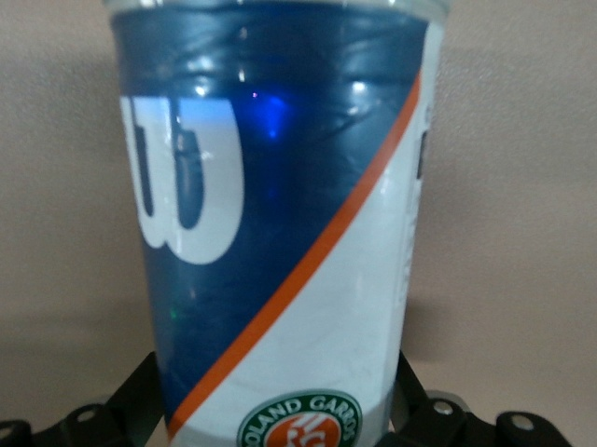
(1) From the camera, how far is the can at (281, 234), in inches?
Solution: 3.1
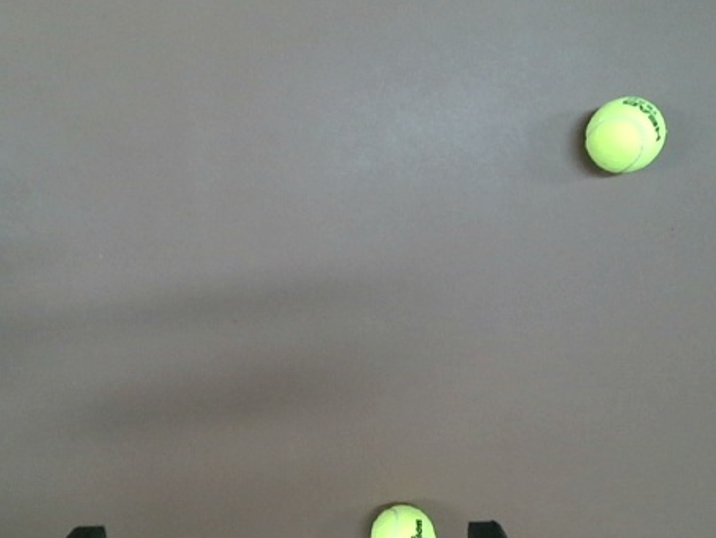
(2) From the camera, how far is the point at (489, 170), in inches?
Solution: 24.2
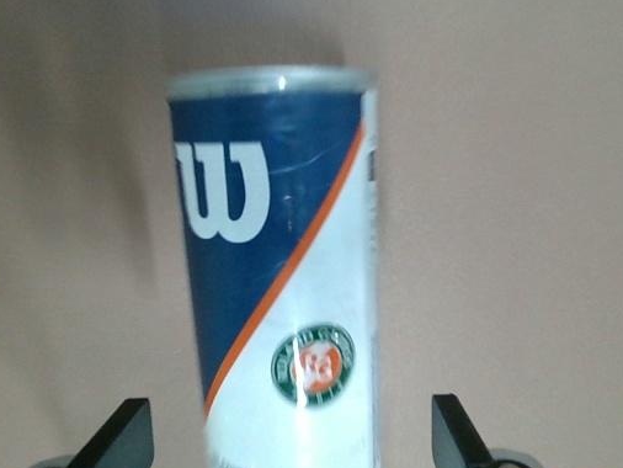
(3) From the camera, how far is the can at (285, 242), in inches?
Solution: 5.5
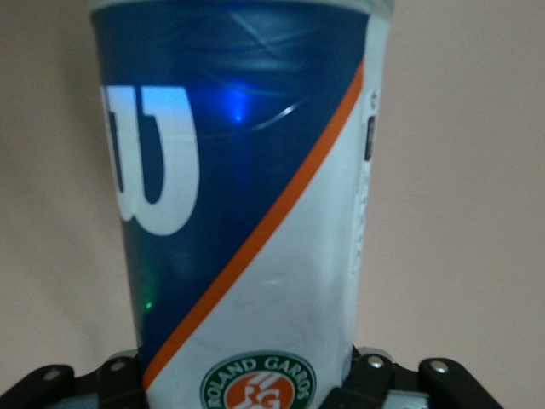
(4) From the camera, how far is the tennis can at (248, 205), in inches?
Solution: 3.1
